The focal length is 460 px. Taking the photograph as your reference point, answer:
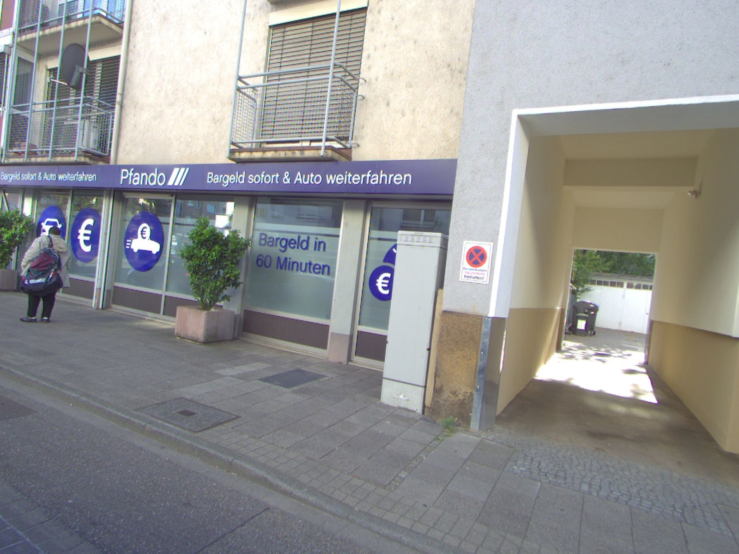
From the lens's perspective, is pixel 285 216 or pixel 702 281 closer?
pixel 702 281

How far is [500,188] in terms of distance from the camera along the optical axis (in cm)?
459

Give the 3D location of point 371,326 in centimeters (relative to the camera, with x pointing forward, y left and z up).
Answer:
(687, -3, -72)

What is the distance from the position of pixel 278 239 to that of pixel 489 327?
487cm

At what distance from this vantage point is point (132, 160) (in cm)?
933

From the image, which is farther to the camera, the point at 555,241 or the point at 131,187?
the point at 555,241

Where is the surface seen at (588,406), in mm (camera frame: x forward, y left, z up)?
(6447, -3065, -1751)

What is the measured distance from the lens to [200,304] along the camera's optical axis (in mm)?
7275

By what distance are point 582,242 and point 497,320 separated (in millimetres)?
10432

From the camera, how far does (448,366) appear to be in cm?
468

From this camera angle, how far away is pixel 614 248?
522 inches

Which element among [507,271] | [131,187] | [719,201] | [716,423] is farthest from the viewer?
[131,187]

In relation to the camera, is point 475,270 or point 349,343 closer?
point 475,270

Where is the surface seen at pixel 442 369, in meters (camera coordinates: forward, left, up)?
(4.70, -0.75, -0.92)

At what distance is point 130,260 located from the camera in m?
9.32

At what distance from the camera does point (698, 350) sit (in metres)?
7.09

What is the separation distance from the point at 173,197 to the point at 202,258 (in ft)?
8.07

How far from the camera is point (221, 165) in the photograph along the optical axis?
759 centimetres

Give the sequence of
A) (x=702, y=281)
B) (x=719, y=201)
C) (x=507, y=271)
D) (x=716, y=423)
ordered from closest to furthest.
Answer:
(x=507, y=271) → (x=716, y=423) → (x=719, y=201) → (x=702, y=281)

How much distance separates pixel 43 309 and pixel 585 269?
26.5 metres

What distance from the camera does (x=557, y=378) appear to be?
8442 millimetres

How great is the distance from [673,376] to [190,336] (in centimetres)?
893

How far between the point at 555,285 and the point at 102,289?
9775mm
